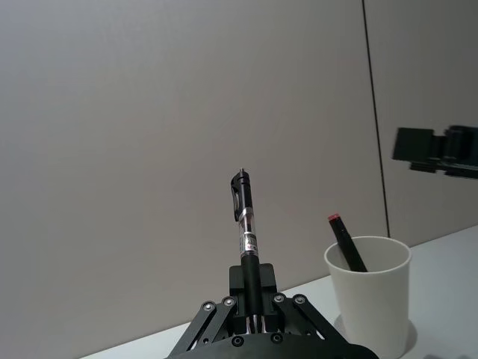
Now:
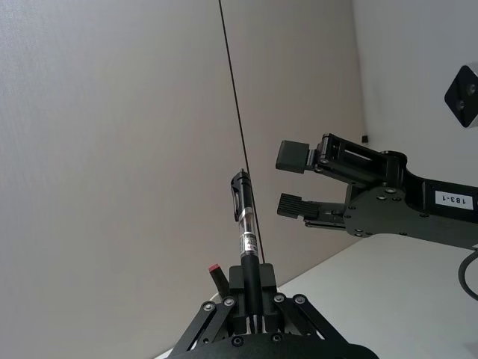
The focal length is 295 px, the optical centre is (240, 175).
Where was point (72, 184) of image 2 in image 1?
[200, 130]
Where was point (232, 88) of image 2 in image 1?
[361, 23]
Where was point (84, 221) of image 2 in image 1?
[211, 165]
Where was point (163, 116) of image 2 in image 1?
[283, 60]
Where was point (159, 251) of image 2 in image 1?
[277, 198]
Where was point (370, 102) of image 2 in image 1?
out of view
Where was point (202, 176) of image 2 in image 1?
[323, 124]
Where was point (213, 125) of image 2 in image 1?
[336, 67]
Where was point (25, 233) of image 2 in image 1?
[166, 172]
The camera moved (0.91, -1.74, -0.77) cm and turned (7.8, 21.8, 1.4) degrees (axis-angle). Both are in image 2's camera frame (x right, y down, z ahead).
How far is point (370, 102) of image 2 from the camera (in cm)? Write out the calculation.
In image 1: out of view, so can't triangulate
Estimated depth ~ 76.9 cm
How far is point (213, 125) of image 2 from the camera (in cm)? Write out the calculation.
In image 1: (336, 67)
Lens distortion: small
Corrected for the turn = (336, 67) rotated by (-7.8, -21.8, -1.4) degrees = (217, 114)
Disparity in y = 114 - 125 = -11 px
Pixels from centre = 114 - 175 = -61 px
Depth = (focal length * move down - pixels from centre * move ahead) / disparity = (295 * (-1.74) - (-61) * (-0.77)) / (-11) = (-513.3 - 46.97) / (-11) = -560.27 / (-11) = 50.9 cm
